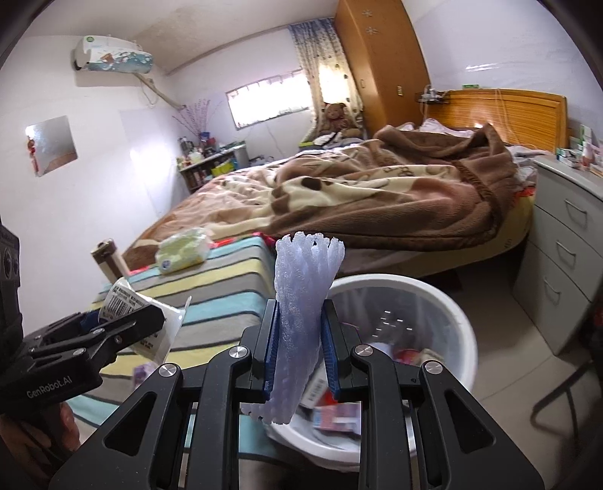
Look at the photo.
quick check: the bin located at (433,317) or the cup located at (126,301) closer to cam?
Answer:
cup
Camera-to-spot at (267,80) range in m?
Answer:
2.17
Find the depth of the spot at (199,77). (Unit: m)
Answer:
2.10
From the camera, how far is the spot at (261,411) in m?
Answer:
0.10
